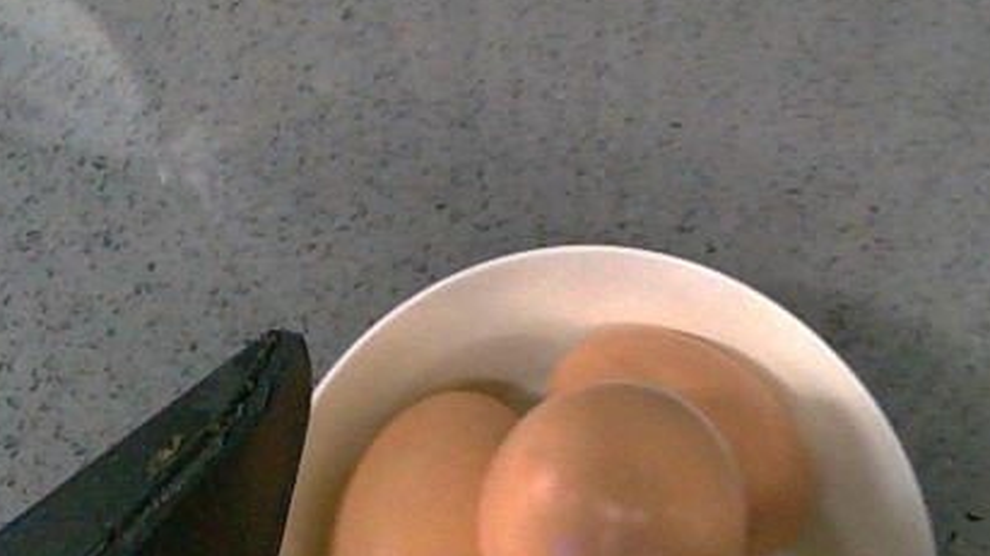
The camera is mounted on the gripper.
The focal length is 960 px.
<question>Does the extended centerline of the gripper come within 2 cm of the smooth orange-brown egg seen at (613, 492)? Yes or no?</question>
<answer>no</answer>
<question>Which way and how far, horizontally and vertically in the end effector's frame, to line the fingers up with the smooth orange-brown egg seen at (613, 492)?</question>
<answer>left by 0.7 cm / down by 4.3 cm</answer>
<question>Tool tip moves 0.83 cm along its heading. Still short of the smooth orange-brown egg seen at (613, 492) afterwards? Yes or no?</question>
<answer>yes</answer>
